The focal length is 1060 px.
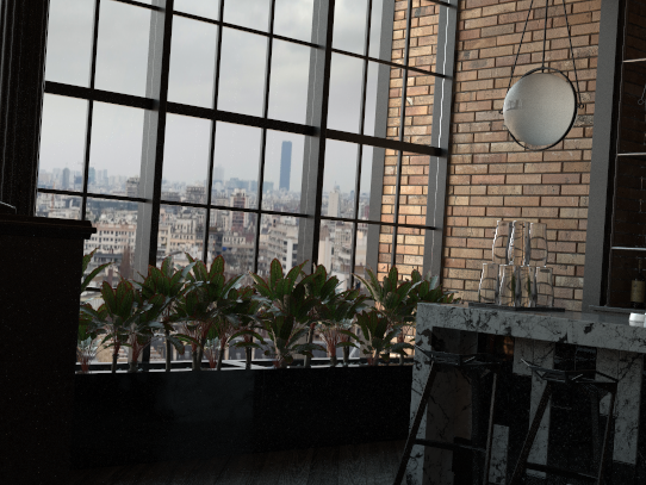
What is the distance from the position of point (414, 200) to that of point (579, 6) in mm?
1654

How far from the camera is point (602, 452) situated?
4079 mm

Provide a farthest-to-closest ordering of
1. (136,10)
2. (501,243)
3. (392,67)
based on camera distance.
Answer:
(392,67)
(136,10)
(501,243)

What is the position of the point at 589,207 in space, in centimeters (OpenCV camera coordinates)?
(163, -21, 666)

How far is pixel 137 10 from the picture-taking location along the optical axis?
5760 mm

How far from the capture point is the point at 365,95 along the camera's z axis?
22.9 ft

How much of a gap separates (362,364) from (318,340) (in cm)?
32

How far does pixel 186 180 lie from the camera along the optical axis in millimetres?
6033

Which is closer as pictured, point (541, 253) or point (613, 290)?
point (541, 253)

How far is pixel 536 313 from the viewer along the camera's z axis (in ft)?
15.6

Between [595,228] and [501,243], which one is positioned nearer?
[501,243]

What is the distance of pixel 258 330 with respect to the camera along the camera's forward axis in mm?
6445

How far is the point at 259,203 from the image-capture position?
252 inches

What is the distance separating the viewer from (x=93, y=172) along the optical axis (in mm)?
5604

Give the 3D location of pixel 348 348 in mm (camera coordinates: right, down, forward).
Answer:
(165, 696, 6971)

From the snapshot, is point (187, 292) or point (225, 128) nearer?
point (187, 292)

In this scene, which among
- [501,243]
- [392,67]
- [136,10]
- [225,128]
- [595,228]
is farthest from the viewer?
[392,67]

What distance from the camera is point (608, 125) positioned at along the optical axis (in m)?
6.60

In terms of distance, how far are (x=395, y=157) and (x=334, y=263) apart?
90 cm

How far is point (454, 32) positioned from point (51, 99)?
3202 millimetres

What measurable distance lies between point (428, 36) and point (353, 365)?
251 centimetres

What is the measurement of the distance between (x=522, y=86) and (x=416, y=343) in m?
1.29

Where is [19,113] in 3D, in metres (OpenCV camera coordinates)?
(-1.13, -0.48, 3.86)
